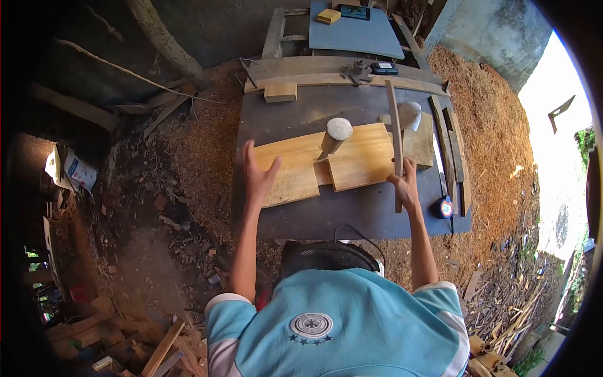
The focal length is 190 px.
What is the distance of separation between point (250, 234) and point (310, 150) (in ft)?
0.83

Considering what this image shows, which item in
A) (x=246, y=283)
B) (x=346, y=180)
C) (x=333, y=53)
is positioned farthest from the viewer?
(x=333, y=53)

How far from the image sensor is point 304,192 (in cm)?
47.5

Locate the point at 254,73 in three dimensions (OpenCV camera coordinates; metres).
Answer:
(-0.189, -0.450, 0.594)

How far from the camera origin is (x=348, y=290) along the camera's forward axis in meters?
0.29

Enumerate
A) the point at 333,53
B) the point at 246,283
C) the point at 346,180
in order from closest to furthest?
the point at 246,283 → the point at 346,180 → the point at 333,53

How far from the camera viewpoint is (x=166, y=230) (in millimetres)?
1285

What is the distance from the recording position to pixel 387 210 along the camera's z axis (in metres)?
0.52

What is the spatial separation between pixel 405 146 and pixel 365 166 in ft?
0.50

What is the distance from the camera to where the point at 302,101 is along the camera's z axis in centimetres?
56.6

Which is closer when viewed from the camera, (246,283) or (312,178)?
(246,283)

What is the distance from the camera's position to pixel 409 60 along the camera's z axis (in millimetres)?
636

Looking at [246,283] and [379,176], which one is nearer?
[246,283]

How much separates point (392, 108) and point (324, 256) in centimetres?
35.9

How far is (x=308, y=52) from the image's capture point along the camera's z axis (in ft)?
2.11

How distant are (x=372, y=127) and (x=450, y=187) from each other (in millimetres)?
331

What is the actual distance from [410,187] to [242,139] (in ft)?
1.59

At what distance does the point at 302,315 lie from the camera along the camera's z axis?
0.764 feet

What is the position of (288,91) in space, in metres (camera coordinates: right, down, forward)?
(-0.052, -0.317, 0.532)

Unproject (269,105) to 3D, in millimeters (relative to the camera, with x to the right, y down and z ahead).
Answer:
(-115, -288, 569)

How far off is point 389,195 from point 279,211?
12.61 inches

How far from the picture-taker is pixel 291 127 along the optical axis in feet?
1.82

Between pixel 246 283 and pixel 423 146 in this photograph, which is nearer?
pixel 246 283
